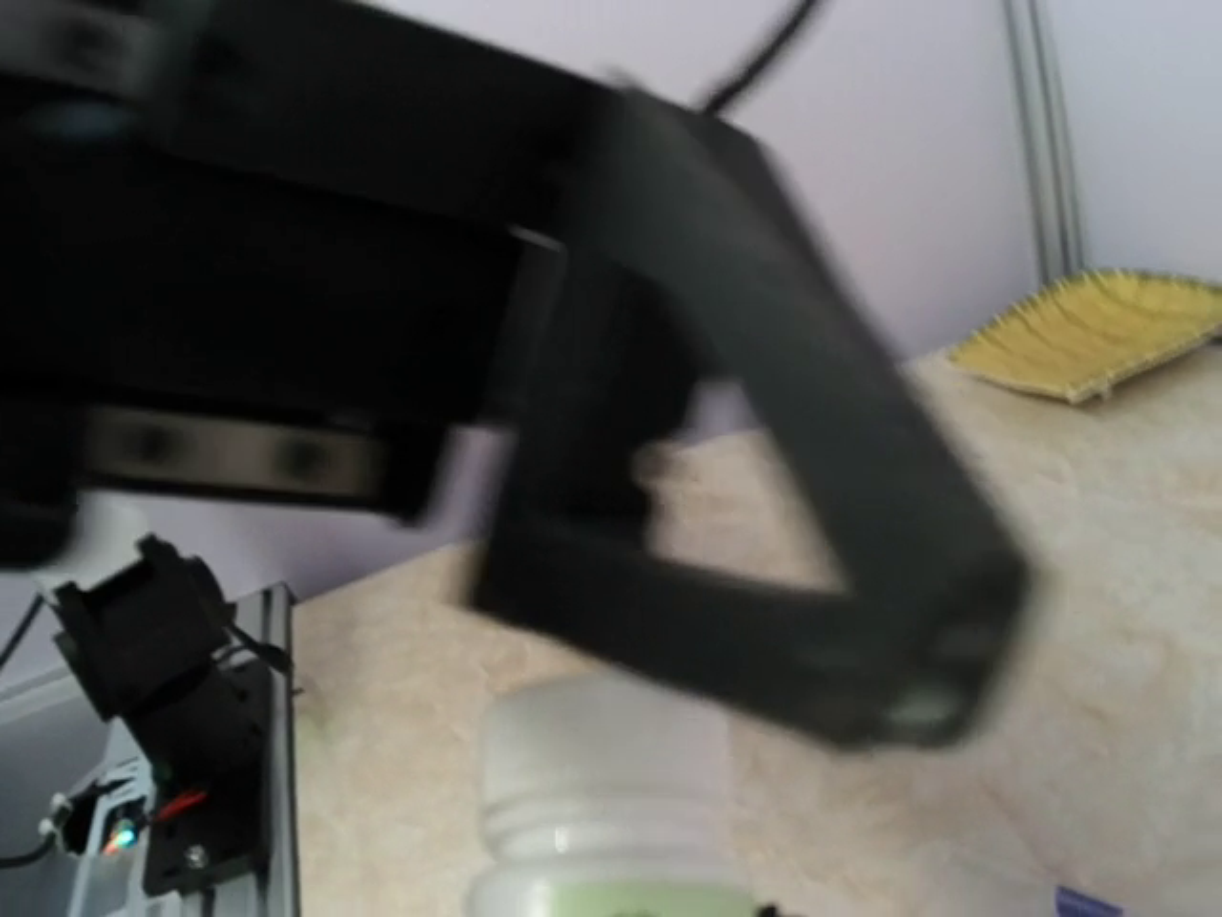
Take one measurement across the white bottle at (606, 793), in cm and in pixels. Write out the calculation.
Real size ≈ 2.4 cm
Endpoints: (482, 793), (730, 793)
Size in pixels = 730 - 482 = 248 px
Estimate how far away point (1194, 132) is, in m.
0.651
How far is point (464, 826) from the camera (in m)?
0.444
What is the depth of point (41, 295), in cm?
9.6
